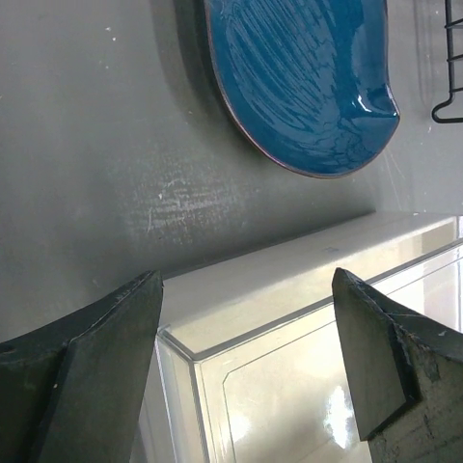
**Question:** how far do I still have to push forward to be even with the blue pouch
[1] 0.156 meters
[2] 1.372 meters
[3] 0.322 meters
[4] 0.665 meters
**Answer:** 1

**Question:** How far left or right of the fingertips is the blue pouch?
[1] right 0.036 meters
[2] left 0.036 meters
**Answer:** 1

